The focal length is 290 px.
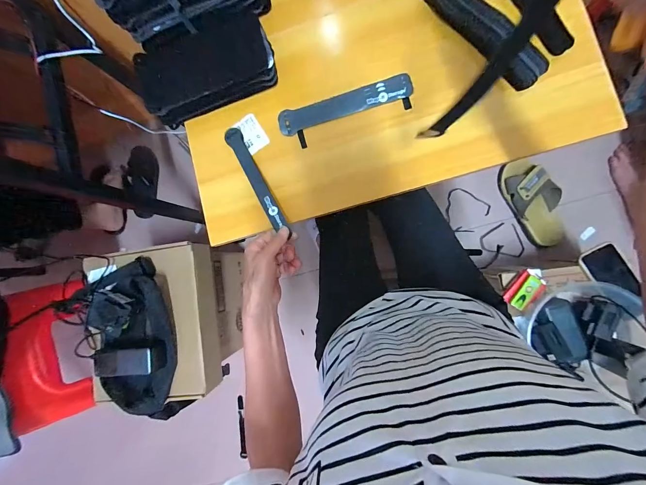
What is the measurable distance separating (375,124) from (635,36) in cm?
27.6

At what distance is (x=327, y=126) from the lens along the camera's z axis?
0.44 metres

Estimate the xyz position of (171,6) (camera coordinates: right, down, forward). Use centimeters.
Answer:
(-21.4, -33.4, 41.1)

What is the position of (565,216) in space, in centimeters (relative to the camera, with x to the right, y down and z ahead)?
(77.2, -8.3, 92.6)

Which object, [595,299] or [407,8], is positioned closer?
[407,8]

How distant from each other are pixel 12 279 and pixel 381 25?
880mm

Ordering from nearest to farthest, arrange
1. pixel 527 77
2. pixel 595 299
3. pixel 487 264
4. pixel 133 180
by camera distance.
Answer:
pixel 527 77, pixel 595 299, pixel 487 264, pixel 133 180

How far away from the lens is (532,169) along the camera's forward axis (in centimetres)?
80.1

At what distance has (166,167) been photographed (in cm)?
108.0

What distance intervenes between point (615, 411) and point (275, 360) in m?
0.31

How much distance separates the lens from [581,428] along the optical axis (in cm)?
18.0

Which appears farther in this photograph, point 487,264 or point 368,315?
point 487,264

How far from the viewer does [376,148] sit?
42.5 centimetres

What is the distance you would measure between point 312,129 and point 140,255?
47.9cm

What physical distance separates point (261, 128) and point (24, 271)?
2.117 ft

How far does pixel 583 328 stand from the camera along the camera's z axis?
60.8 cm

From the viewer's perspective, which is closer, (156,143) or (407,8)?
(407,8)

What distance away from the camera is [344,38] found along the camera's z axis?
0.45 metres

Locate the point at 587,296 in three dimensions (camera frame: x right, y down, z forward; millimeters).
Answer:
(583, 119, 640)

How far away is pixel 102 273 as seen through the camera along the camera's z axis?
2.149ft

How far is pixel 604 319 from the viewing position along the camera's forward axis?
0.59 metres

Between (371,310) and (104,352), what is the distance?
0.58 metres

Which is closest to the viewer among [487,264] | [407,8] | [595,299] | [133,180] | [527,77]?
[527,77]
